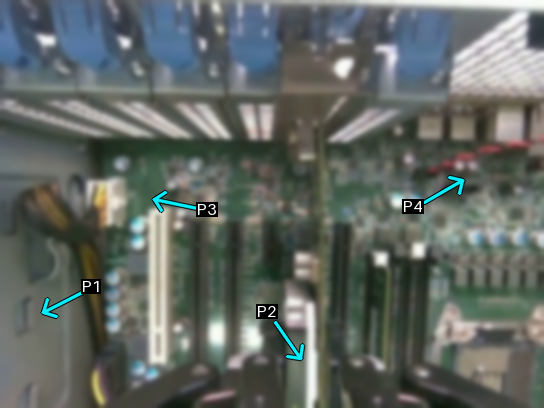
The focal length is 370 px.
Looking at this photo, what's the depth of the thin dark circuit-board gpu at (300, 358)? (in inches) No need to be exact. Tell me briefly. Looks like 5 inches.
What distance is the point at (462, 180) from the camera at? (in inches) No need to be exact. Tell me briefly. It's 8 inches away.
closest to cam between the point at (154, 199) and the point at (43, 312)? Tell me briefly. It's the point at (43, 312).
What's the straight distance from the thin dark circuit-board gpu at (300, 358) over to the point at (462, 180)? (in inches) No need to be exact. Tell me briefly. Just about 6 inches.
